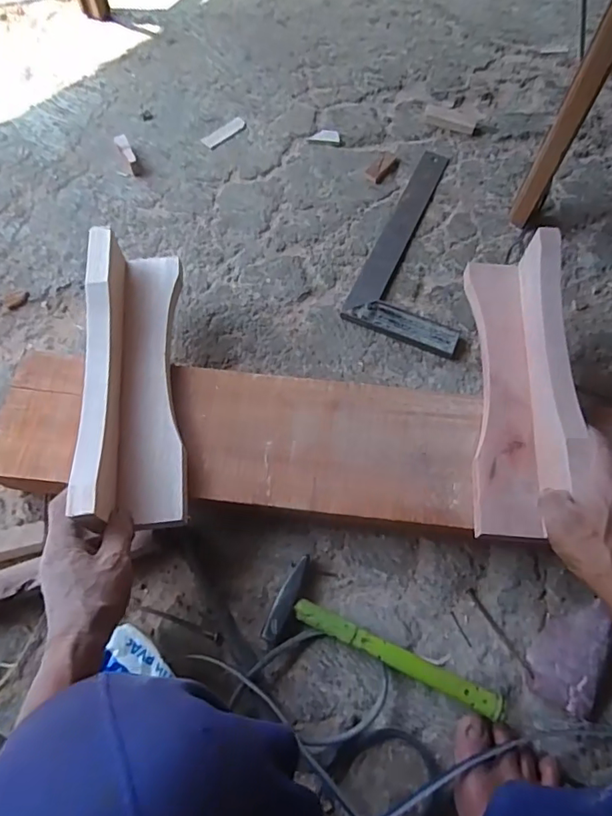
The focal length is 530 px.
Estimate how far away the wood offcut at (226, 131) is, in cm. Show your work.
Edge pixels: (204, 146), (244, 120)
Real size across the view: about 7.7 cm
Size in the image = sqrt((244 - 204)^2 + (146 - 120)^2) = 48 px
Depth = focal length * real size / size in the image = 530 * 7.7 / 48 = 85.0 cm
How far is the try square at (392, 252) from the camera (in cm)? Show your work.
Edge pixels: (447, 158), (379, 333)
Real size across the view: about 27.0 cm
Size in the image = sqrt((447 - 379)^2 + (333 - 158)^2) = 188 px
Depth = focal length * real size / size in the image = 530 * 27.0 / 188 = 76.1 cm
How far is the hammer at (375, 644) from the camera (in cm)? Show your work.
Edge pixels: (293, 567), (498, 718)
Real size across the view: about 25.7 cm
Size in the image = sqrt((498 - 293)^2 + (718 - 567)^2) = 255 px
Depth = focal length * real size / size in the image = 530 * 25.7 / 255 = 53.4 cm
